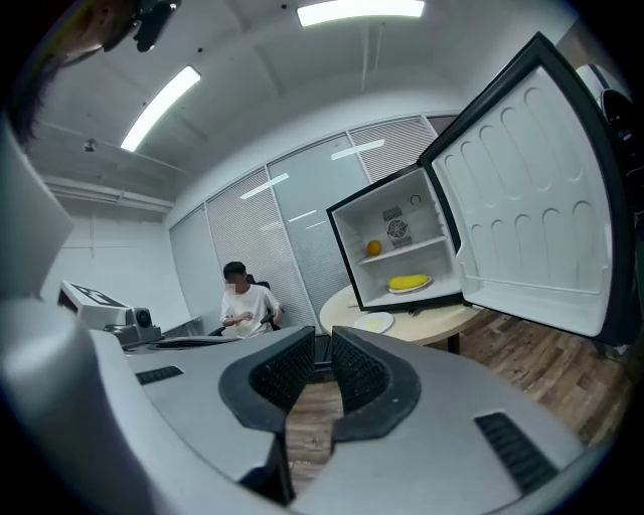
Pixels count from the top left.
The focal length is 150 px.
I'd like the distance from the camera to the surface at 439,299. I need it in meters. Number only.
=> 0.42
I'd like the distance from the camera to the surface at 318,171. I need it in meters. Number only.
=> 1.64
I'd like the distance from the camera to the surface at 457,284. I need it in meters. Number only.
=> 0.41
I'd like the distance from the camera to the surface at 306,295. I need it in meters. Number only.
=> 1.69
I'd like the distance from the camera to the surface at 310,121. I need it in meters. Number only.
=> 1.62
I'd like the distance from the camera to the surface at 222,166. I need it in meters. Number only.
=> 1.85
